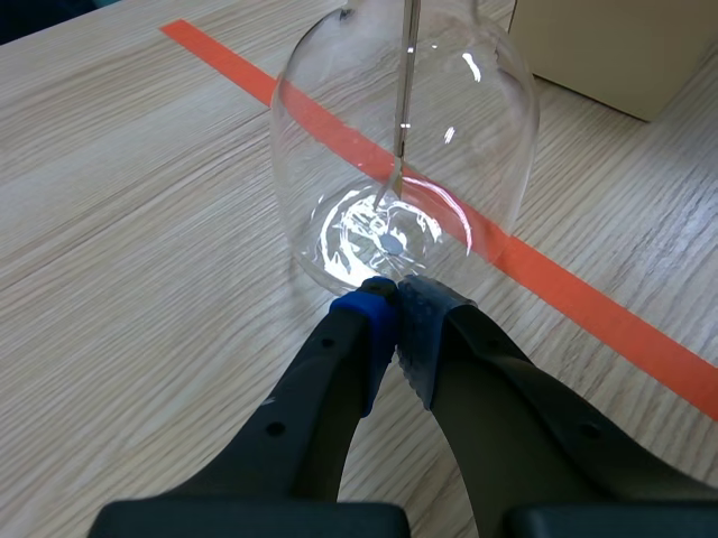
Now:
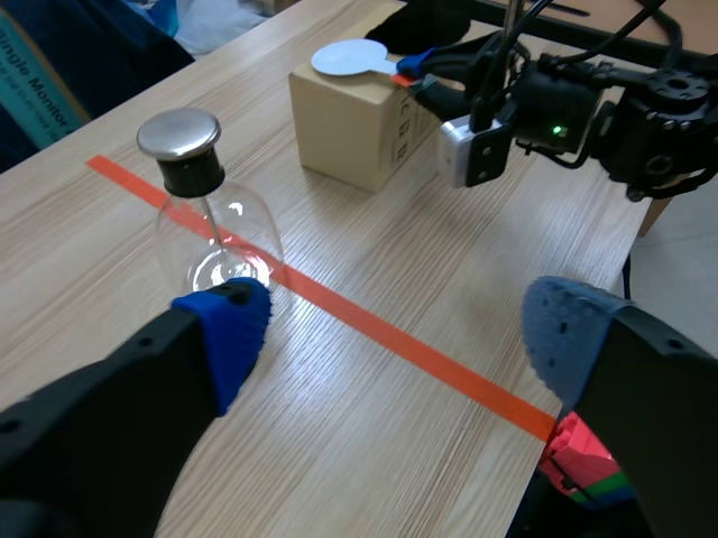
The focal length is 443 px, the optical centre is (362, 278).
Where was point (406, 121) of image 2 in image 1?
out of view
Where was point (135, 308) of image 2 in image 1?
[203, 264]
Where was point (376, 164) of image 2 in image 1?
[687, 57]
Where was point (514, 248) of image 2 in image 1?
out of view
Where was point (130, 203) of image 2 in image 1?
[219, 88]
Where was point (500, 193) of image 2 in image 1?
out of view
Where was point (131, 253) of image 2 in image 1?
[210, 166]
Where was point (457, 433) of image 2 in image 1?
out of view
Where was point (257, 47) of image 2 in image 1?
out of view
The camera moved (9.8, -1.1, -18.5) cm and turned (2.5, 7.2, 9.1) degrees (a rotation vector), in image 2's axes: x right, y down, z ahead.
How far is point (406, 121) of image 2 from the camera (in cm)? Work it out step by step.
Match in image 1: out of view, so can't triangulate
Depth by eye ≈ 43.0 cm
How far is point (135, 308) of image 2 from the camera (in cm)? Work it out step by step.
Match in image 1: (203, 264)
Lens distortion: small
Without the rotation = (203, 264) rotated by (-2.5, -7.2, -9.1) degrees = (138, 314)
Shift in y = 314 - 308 = 6 px, too small to triangulate
Depth by eye ≈ 36.9 cm
